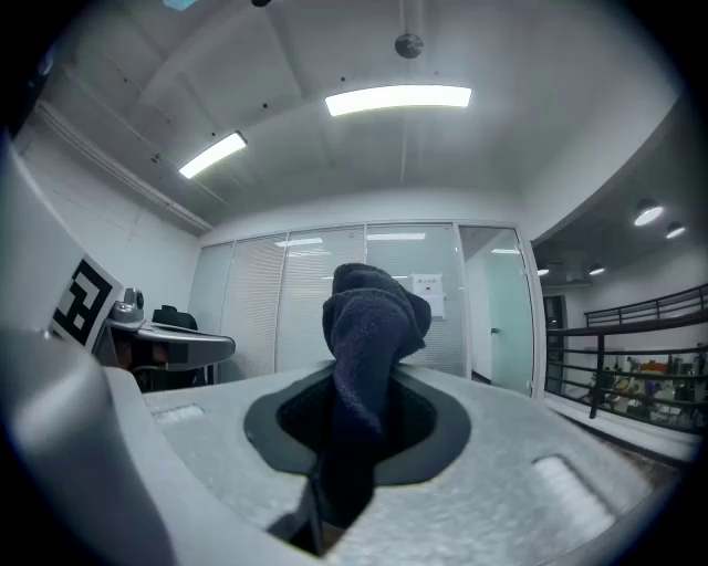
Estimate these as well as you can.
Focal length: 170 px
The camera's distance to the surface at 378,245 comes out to 1.99 meters.
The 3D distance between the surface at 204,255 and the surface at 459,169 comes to 4.78 meters.
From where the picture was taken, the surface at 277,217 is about 2.42 meters away.
